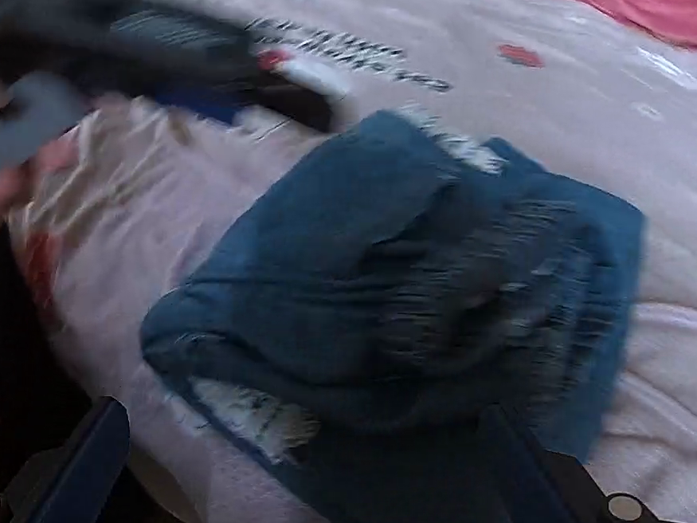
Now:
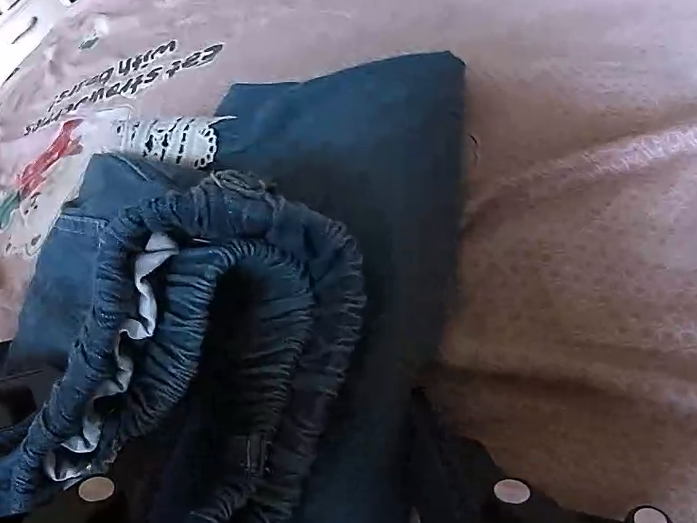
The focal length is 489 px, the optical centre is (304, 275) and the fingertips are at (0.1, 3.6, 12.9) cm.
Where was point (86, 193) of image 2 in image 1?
[394, 141]
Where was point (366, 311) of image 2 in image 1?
[597, 341]
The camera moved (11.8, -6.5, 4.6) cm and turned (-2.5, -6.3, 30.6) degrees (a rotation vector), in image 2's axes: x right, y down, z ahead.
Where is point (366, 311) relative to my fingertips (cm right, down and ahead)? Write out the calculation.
In image 1: (597, 341)
Lens distortion: too large to triangulate
Depth: about 12.3 cm
Right of the camera = (x - centre x) * depth / focal length = (366 - 304) * 12.3 / 489 = 1.6 cm
Down from the camera = (y - centre y) * depth / focal length = (311 - 275) * 12.3 / 489 = 0.9 cm
From the fingertips = (right, down, depth) - fingertips = (1.6, 0.9, 12.3) - (0.1, 3.6, 12.9) = (1.5, -2.7, -0.6) cm
Between the fingers? no
